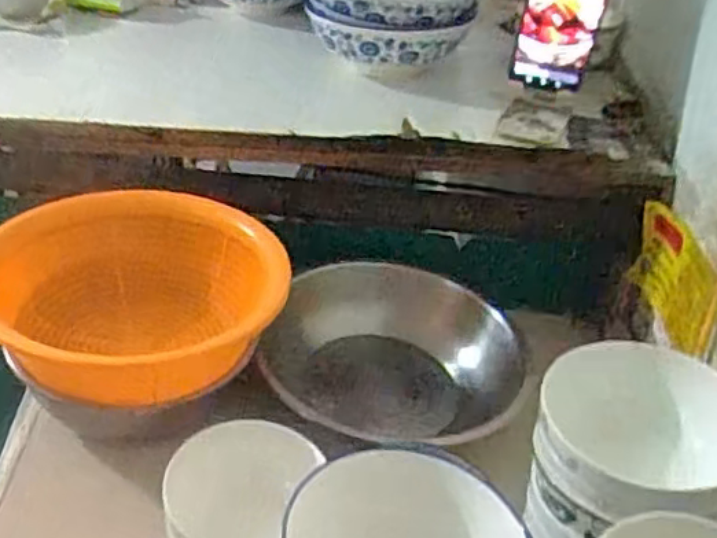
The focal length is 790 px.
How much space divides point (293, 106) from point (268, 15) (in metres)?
0.14

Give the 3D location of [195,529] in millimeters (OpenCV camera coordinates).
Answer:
(-115, 183, 548)

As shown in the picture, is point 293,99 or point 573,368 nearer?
point 573,368

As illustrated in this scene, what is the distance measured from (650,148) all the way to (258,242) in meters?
0.42

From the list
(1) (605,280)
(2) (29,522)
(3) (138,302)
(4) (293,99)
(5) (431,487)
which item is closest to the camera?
(5) (431,487)

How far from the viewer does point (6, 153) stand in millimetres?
848

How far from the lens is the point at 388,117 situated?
104.4 centimetres

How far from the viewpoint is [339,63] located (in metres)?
1.00

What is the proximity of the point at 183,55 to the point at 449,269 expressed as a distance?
50.6 cm

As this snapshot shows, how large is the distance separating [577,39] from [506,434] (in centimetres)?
41.6

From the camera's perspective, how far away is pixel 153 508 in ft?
2.20

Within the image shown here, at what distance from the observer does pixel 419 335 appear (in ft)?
2.86

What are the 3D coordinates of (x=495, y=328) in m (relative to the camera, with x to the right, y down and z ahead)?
(0.139, 0.061, 0.841)

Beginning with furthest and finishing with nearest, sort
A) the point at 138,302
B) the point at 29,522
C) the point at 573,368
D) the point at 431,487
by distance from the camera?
1. the point at 138,302
2. the point at 29,522
3. the point at 573,368
4. the point at 431,487

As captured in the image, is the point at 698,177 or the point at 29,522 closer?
the point at 29,522

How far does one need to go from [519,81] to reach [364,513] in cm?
58.1

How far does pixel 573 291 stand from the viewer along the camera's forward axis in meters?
0.95

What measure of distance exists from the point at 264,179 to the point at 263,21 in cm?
36.8

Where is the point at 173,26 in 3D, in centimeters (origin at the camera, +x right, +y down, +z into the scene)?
(-26.7, -35.2, 110.8)

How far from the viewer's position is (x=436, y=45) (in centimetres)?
95.4

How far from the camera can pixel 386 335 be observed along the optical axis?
2.899ft

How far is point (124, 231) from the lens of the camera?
0.83 m

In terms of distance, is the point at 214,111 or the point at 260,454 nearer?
the point at 260,454
